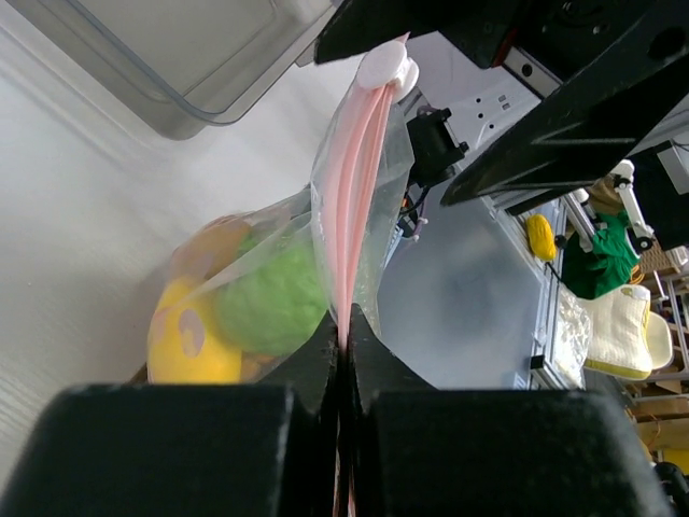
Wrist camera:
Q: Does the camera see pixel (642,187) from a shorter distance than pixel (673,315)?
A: Yes.
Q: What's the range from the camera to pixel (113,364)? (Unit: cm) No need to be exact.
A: Pixel (113,364) sits about 33 centimeters away.
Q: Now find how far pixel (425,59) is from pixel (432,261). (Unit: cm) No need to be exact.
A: Around 38 centimeters, point to point.
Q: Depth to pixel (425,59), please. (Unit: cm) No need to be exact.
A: Somewhere near 77 centimeters.
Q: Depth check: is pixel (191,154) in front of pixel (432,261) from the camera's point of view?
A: Yes.
